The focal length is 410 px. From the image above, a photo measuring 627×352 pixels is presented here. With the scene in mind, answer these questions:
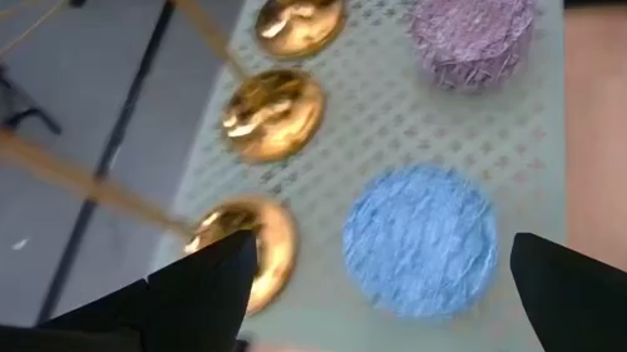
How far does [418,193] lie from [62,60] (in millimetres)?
2427

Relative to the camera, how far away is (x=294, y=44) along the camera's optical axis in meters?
0.27

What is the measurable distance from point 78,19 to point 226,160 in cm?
244.9

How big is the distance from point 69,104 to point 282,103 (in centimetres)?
206.0

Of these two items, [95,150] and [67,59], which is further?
[67,59]

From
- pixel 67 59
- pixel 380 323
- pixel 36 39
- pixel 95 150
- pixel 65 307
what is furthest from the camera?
pixel 36 39

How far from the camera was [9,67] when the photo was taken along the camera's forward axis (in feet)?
7.42

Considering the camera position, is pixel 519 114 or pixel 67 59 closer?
pixel 519 114

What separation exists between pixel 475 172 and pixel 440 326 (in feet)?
0.25

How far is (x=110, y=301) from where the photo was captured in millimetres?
68

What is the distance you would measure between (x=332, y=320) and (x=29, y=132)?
223.1 cm

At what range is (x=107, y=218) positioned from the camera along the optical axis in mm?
1593

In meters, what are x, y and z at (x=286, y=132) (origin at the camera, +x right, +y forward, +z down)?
(-0.015, 0.240, -0.026)

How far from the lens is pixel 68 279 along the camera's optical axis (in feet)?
5.04

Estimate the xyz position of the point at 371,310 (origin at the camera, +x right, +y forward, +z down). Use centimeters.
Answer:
(2.8, 19.0, 6.4)

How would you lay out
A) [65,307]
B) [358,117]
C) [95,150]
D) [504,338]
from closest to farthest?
1. [504,338]
2. [358,117]
3. [65,307]
4. [95,150]

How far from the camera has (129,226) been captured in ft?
5.05

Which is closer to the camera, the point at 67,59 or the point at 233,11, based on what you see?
the point at 233,11

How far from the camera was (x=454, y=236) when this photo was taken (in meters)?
0.15

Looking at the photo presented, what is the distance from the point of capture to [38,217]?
1724 millimetres

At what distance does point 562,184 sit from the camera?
18.1cm

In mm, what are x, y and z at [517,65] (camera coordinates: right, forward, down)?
(110, 211, -60)

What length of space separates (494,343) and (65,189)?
6.266 feet
